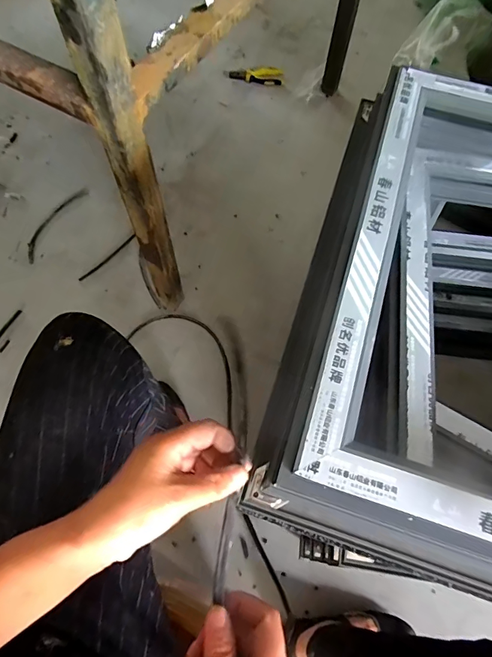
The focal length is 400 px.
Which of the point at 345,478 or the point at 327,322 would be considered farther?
the point at 327,322

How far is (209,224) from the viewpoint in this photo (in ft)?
3.773

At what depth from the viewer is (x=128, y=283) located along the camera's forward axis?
105.0 cm

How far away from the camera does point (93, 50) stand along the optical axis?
1.451 ft

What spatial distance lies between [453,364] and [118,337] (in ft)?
2.928

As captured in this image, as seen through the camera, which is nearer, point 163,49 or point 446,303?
point 163,49

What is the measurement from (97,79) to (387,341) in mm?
449

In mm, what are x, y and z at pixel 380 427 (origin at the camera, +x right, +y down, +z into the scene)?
(132, 97, 396)

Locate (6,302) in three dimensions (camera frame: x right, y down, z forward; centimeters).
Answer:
(-60.4, -6.6, 101.9)

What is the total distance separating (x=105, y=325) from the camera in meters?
0.508

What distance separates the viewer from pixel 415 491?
289mm

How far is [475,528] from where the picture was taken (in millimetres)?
281

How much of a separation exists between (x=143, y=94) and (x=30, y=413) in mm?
430

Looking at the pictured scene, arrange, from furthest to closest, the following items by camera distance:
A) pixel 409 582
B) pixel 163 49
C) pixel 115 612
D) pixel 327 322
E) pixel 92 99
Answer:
pixel 409 582 > pixel 163 49 > pixel 92 99 > pixel 115 612 > pixel 327 322

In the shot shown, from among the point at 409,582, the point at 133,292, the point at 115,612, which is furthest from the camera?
the point at 133,292

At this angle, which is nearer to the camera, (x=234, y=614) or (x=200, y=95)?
(x=234, y=614)

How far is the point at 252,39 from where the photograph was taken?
1465 mm

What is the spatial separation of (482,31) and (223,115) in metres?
0.825

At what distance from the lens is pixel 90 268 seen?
3.498ft

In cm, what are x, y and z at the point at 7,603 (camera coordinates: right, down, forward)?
(-15.3, 17.6, 25.8)

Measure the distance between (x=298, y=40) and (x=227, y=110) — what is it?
16.10 inches

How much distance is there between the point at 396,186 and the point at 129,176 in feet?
1.311

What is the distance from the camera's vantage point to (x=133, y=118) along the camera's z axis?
54.5cm
